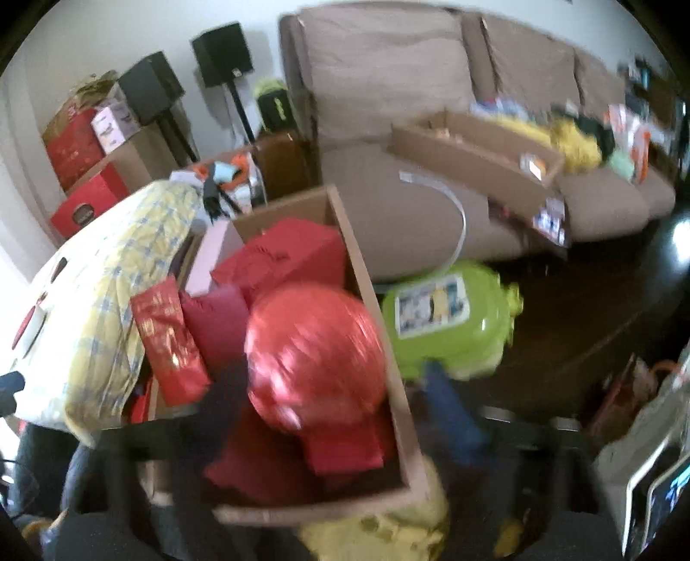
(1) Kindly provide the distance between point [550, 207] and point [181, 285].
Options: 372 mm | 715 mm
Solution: 715 mm
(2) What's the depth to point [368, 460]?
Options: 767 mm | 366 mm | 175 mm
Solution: 175 mm
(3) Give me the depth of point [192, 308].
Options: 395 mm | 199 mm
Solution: 199 mm
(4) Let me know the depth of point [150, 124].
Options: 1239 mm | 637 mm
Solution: 637 mm
